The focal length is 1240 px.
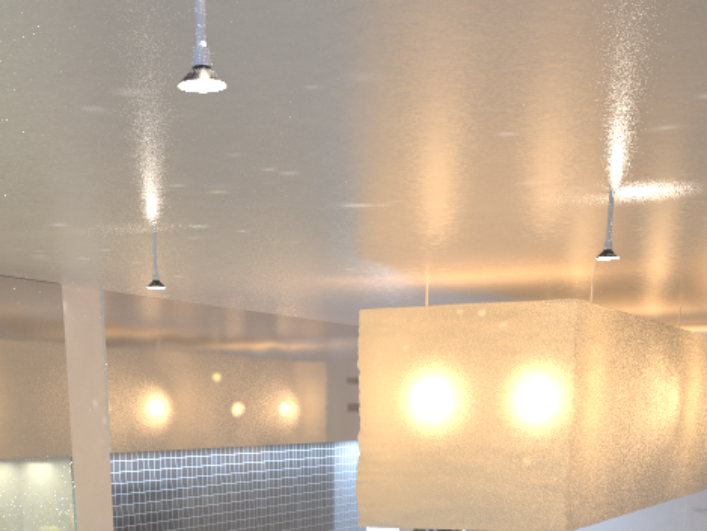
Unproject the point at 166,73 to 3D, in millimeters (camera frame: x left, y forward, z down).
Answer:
(151, 1155, -140)

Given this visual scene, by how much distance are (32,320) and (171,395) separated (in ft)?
1.74

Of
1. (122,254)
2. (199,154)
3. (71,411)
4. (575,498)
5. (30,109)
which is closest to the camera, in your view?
(30,109)

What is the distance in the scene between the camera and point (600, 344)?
2.67 meters

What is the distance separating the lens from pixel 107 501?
2.83 meters

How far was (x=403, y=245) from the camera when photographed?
2.23 meters

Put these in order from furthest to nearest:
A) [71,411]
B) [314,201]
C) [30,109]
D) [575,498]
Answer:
[71,411], [575,498], [314,201], [30,109]

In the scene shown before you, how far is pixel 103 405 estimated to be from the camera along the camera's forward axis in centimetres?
285

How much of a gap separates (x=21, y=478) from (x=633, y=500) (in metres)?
1.40

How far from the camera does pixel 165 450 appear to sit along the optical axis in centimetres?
329

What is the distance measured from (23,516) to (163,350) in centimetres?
65

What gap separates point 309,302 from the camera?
10.7 feet

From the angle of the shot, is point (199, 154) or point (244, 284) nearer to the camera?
point (199, 154)

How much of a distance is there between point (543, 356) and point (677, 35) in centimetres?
146

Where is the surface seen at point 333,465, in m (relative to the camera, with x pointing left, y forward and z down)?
(0.06, 4.20, 0.59)

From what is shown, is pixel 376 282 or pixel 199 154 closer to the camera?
pixel 199 154

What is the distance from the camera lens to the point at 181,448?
3.12 metres

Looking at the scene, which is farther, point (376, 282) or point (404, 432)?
point (376, 282)

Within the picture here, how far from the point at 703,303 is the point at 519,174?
1.99 m

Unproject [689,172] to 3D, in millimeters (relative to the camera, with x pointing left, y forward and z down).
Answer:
(-384, 1641, -91)

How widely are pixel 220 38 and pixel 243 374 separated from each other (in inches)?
94.5

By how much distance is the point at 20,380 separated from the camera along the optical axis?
8.48ft

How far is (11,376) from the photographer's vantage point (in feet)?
8.41
